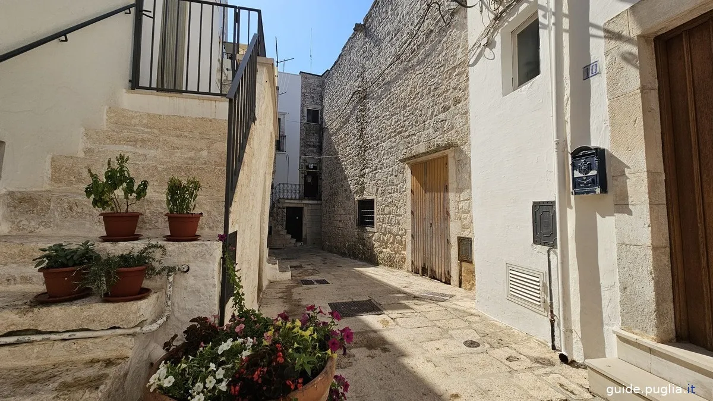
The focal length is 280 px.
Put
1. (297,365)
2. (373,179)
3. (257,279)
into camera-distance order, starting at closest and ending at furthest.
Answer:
1. (297,365)
2. (257,279)
3. (373,179)

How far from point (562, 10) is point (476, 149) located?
1.71m

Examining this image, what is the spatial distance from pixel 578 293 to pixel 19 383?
3.62 metres

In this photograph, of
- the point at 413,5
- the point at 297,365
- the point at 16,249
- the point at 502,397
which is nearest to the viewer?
the point at 297,365

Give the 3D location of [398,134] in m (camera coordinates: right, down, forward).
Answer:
(1.11, -1.74, 7.52)

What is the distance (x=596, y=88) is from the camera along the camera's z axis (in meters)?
2.42

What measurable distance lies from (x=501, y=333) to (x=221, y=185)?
3277mm

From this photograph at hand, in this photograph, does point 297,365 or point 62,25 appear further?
point 62,25

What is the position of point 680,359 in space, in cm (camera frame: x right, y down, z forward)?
(204, 100, 178)

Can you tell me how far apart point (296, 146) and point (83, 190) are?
547 inches

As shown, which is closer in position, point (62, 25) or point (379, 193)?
point (62, 25)

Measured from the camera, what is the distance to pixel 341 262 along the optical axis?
9031mm

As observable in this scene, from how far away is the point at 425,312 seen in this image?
3.82 metres

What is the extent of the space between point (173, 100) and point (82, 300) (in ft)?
6.99

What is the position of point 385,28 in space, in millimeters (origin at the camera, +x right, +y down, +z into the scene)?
(870, -5090, 8398)

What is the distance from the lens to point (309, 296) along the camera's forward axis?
183 inches

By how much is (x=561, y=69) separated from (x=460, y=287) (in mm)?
3735

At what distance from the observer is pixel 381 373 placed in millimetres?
2334

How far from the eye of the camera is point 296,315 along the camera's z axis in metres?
3.65

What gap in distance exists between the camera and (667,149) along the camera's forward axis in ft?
6.75

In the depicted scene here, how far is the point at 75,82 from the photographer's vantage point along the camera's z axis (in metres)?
2.59

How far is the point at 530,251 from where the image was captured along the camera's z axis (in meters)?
3.07

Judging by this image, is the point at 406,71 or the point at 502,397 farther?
the point at 406,71
